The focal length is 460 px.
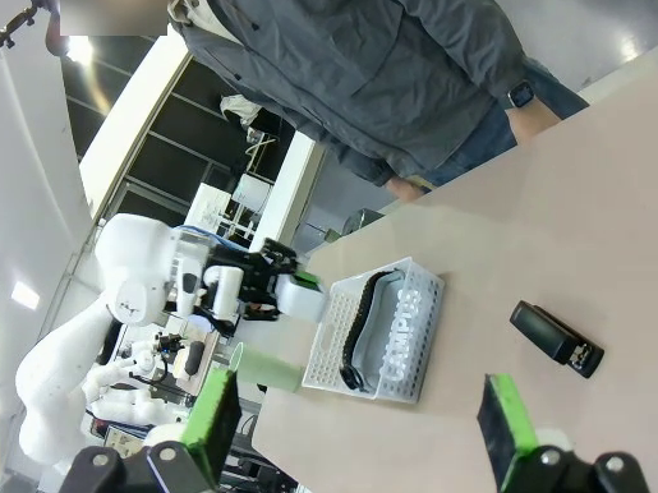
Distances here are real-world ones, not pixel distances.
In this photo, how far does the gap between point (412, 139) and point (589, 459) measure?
1.991 feet

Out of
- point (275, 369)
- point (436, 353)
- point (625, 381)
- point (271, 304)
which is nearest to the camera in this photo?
point (625, 381)

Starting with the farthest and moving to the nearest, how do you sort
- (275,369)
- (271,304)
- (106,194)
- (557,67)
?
1. (106,194)
2. (557,67)
3. (275,369)
4. (271,304)

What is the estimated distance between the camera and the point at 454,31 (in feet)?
1.82

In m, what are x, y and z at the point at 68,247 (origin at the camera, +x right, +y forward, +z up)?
(-2.733, 4.344, -0.016)

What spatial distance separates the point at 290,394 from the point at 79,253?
15.250 ft

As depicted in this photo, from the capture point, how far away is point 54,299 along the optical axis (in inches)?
174.39

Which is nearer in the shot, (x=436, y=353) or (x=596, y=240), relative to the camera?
(x=596, y=240)

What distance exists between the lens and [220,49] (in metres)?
0.77

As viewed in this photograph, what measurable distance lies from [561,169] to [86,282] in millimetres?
5298

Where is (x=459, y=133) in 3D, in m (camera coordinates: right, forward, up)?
(0.230, 0.782, 0.199)

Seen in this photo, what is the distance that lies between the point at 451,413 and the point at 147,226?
0.51 m

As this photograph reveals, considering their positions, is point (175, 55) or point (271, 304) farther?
point (175, 55)

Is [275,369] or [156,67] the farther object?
[156,67]

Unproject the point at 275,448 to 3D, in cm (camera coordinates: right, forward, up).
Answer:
(-12.8, 103.0, -48.2)

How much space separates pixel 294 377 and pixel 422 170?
53.9cm

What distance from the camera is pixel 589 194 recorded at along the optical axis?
1.574 feet

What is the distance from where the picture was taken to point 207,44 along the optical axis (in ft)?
2.53

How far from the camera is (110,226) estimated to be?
656 millimetres

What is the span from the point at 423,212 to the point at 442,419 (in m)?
0.41

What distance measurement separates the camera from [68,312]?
464.9 cm

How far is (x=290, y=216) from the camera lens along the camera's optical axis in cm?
203.6

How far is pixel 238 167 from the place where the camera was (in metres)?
5.46
